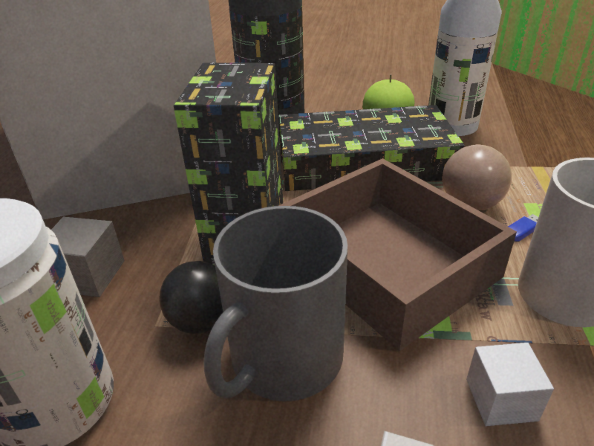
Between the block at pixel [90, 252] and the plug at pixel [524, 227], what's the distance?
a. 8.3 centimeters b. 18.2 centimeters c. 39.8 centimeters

c

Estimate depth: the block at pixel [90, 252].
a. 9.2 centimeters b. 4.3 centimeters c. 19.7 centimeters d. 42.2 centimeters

d

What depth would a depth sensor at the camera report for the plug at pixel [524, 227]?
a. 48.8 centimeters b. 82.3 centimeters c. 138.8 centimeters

a

